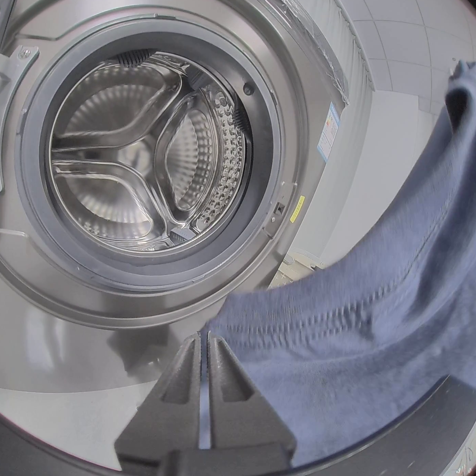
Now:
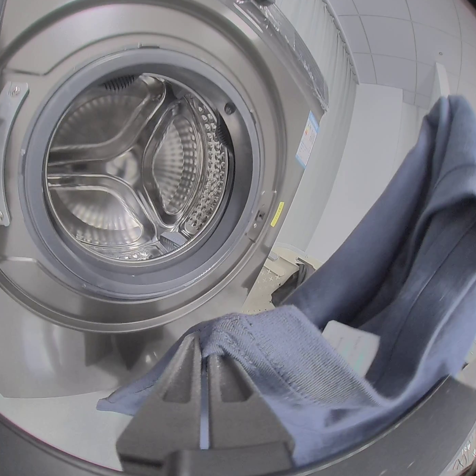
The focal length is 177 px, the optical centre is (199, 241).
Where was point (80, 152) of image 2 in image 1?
[92, 139]
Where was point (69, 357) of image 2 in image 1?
[61, 351]
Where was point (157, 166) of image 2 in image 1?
[171, 161]
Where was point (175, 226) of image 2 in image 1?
[186, 223]
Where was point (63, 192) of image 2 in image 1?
[73, 180]
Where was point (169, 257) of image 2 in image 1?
[178, 249]
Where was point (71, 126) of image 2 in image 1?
[84, 115]
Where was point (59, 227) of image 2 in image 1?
[59, 206]
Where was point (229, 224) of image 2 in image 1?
[246, 215]
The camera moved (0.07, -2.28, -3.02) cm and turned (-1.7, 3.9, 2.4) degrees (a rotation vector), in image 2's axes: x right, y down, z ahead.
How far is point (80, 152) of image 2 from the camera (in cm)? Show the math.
In image 1: (92, 139)
Lens distortion: too large to triangulate
Estimated depth ≈ 34.6 cm
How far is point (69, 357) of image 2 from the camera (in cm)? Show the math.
In image 1: (61, 351)
Lens distortion: too large to triangulate
Estimated depth ≈ 21.8 cm
